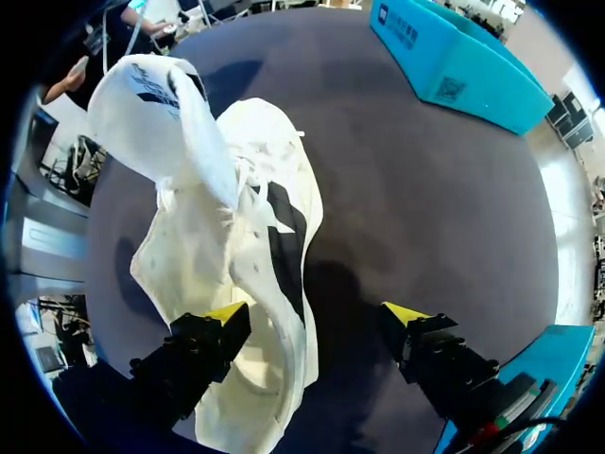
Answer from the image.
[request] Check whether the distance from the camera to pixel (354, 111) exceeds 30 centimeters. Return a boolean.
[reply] False
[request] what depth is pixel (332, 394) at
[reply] 15.2 centimeters.
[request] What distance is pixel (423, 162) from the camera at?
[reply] 19.8 centimeters.
